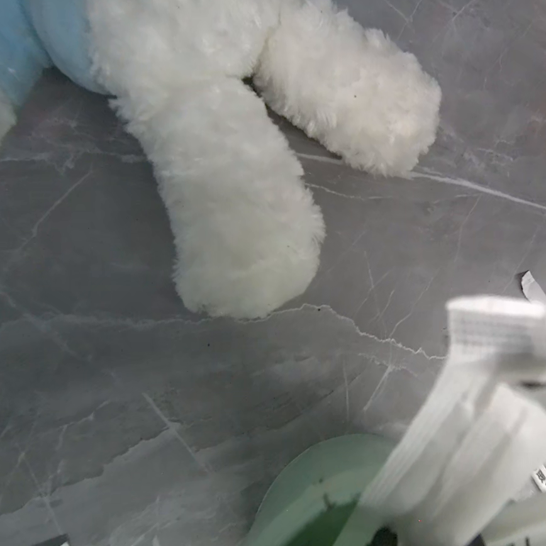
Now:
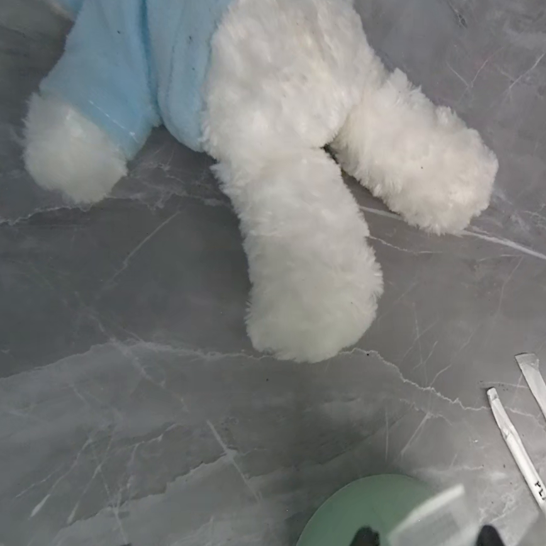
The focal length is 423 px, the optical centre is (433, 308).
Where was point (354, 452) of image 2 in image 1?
[312, 413]
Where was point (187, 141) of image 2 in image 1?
[79, 77]
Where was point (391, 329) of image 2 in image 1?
[343, 281]
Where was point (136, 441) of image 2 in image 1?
[63, 422]
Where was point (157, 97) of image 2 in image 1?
[33, 23]
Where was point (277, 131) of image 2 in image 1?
[178, 51]
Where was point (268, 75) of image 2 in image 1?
out of view
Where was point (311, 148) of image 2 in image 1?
[223, 75]
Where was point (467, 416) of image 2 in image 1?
[431, 365]
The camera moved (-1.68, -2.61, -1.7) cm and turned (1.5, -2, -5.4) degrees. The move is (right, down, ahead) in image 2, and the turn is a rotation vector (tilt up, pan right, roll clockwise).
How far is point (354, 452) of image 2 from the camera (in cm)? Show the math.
Match in image 1: (312, 413)
Lens distortion: small, but non-square pixels can throw off triangulation
Estimated depth ~ 25.3 cm
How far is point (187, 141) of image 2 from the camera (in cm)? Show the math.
Match in image 1: (79, 77)
Lens distortion: small, but non-square pixels can throw off triangulation
Estimated depth ~ 20.4 cm
